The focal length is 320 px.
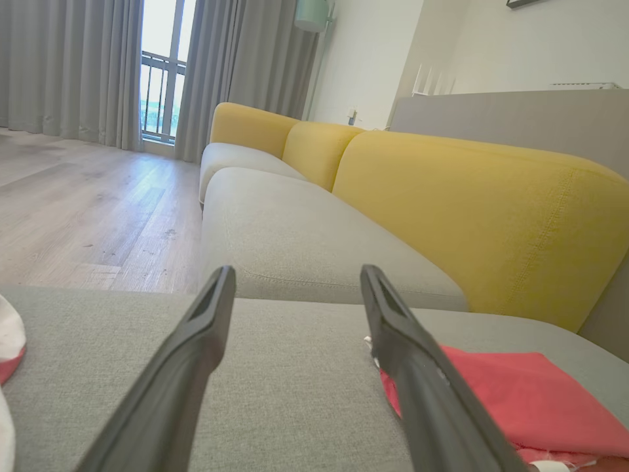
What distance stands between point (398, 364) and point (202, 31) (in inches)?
146.30

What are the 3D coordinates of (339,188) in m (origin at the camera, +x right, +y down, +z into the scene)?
(0.123, -0.232, 1.597)

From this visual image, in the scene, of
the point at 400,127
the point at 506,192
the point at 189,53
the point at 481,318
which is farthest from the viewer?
the point at 189,53

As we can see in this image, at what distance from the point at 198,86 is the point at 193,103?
0.171 meters

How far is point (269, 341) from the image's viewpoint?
30.5 cm

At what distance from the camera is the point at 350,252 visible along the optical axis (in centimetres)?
69.1

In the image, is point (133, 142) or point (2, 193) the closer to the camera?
point (2, 193)

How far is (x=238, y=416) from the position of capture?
0.211 metres

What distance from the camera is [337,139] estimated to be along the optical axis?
1.702m

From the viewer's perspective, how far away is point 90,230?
1.256 m

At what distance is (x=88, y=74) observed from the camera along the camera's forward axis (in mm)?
2856

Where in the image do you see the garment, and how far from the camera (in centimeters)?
[505, 394], 25.4 centimeters

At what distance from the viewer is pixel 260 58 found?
324.6 cm

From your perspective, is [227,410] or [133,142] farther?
[133,142]

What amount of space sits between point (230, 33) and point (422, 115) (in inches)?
95.51

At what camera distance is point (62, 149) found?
96.93 inches

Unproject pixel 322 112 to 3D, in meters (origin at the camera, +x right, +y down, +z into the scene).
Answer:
(0.067, -1.122, 2.966)

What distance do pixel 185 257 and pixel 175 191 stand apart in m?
1.056
